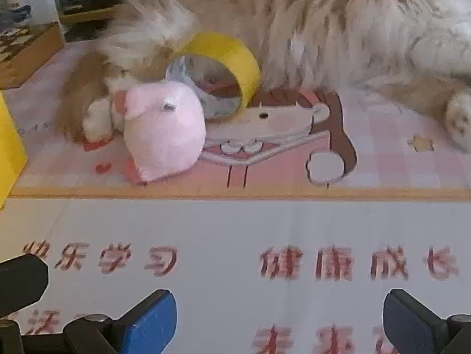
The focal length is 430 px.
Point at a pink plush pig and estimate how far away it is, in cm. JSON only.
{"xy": [164, 113], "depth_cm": 32.2}
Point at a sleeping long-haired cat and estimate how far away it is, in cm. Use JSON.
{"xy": [400, 25], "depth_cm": 41.7}
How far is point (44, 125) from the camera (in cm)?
44.8
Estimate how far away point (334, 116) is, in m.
0.422
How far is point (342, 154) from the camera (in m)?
0.378
